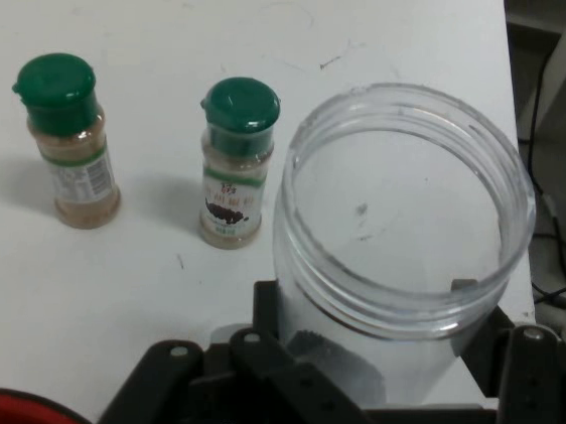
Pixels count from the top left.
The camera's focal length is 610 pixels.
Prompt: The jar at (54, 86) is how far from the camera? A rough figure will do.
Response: 29 cm

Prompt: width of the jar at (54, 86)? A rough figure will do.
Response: 3 cm

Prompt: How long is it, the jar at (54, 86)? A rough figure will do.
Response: 10 cm

